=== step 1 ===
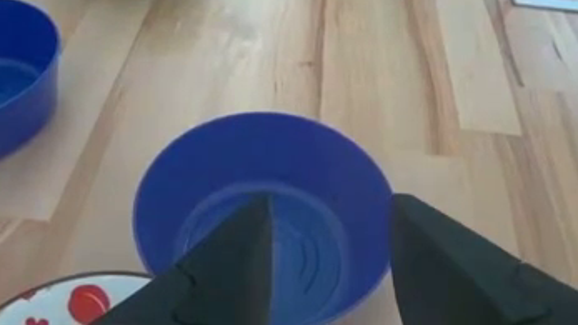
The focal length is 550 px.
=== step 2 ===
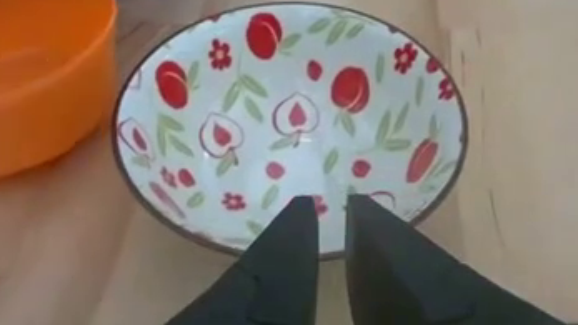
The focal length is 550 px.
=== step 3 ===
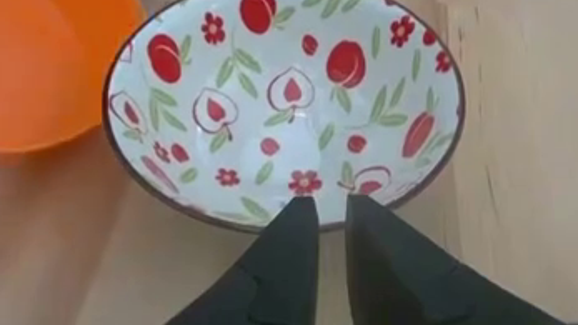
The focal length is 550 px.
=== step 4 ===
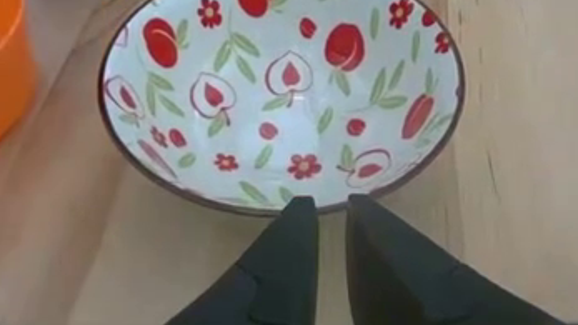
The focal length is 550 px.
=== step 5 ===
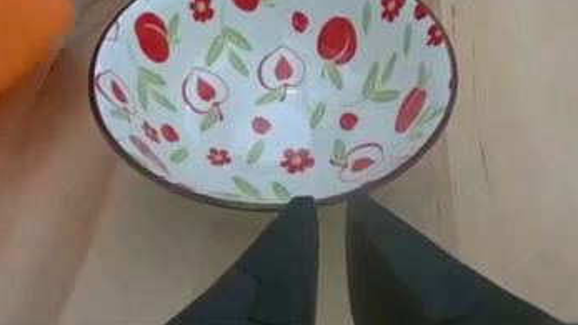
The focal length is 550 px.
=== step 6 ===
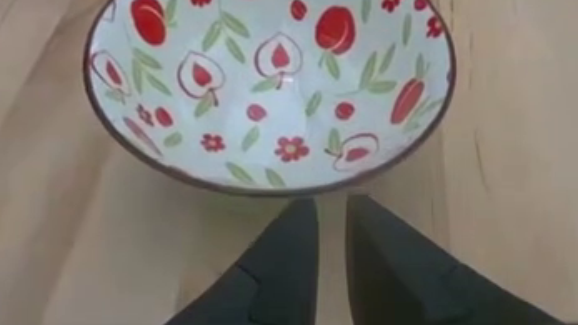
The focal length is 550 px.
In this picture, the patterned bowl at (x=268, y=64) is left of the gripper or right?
Left.

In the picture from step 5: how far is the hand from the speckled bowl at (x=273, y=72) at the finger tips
5.1 inches.

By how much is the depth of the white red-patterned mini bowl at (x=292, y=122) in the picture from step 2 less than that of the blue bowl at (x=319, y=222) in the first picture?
2.2 inches.

